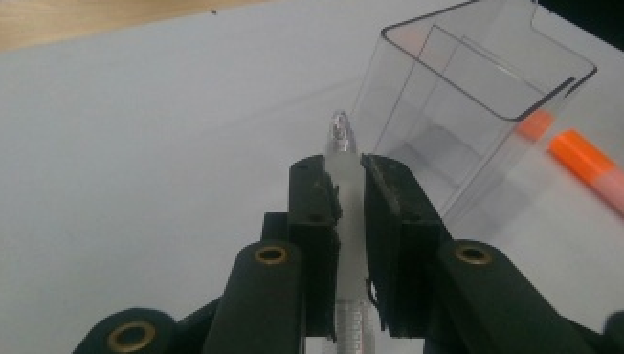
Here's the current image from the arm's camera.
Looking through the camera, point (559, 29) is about 497 mm away.
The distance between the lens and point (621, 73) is 446 mm.
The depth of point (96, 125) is 233 mm.
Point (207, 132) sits 248 mm from the camera.
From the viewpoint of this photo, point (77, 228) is 187 mm away.
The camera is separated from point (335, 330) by 84 mm.
